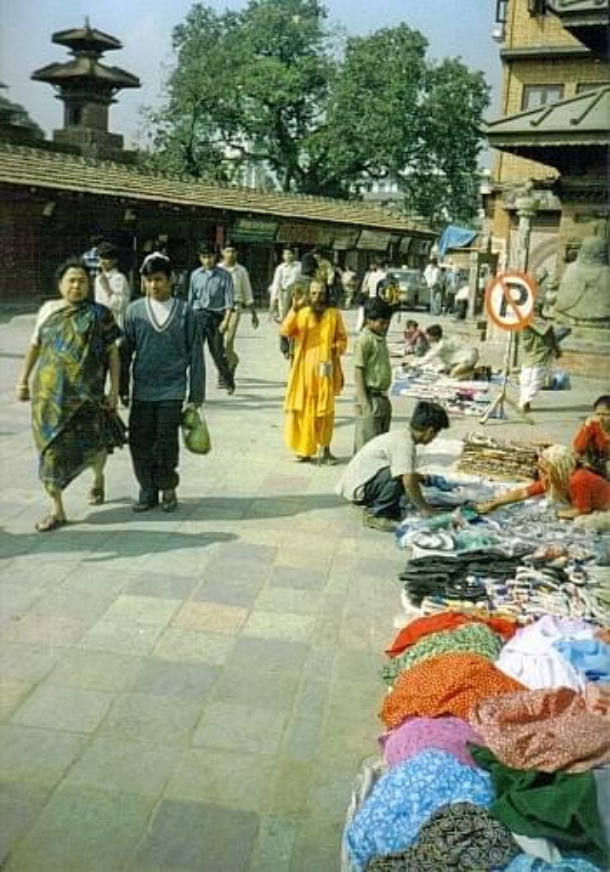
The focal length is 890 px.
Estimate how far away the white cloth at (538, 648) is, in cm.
297.7
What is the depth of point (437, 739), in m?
2.494
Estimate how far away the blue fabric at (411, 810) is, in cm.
221.7
